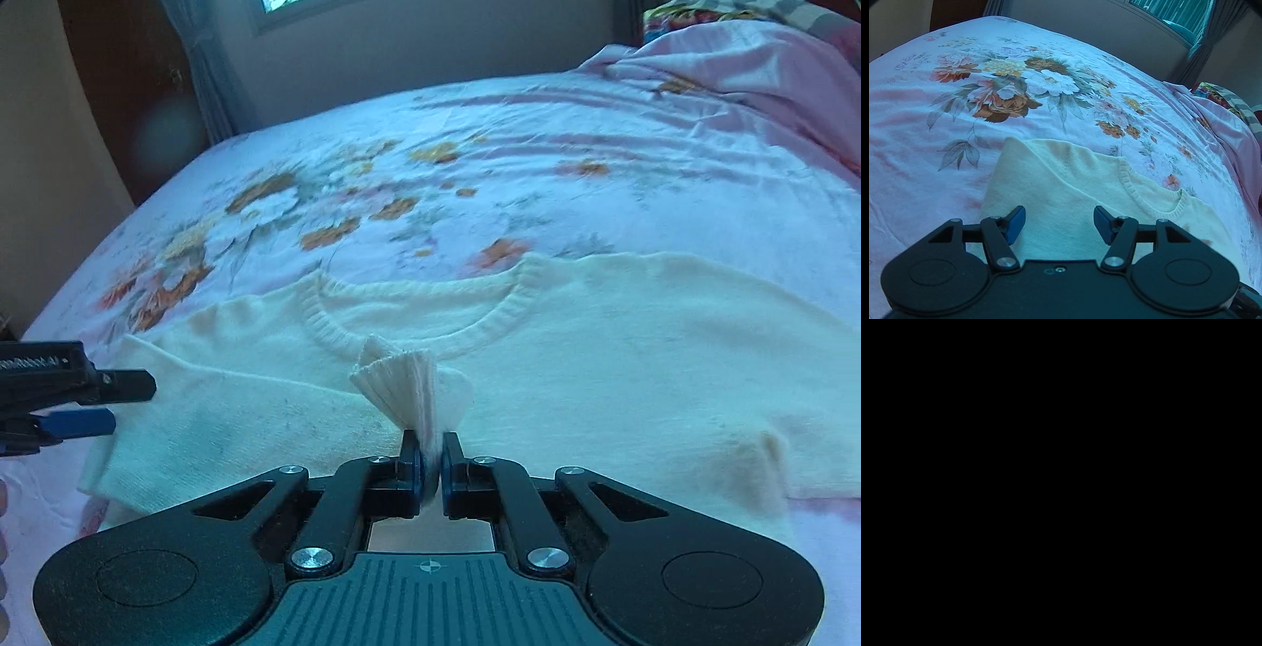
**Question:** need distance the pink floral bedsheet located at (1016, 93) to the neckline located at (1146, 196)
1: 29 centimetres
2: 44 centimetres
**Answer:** 1

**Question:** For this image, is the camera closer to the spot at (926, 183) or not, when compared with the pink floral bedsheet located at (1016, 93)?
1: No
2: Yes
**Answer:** 2

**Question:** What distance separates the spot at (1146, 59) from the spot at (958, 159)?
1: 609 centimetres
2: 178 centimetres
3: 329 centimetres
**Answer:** 2

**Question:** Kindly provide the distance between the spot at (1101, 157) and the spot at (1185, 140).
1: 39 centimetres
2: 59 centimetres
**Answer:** 1

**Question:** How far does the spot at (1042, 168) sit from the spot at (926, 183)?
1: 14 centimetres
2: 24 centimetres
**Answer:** 1

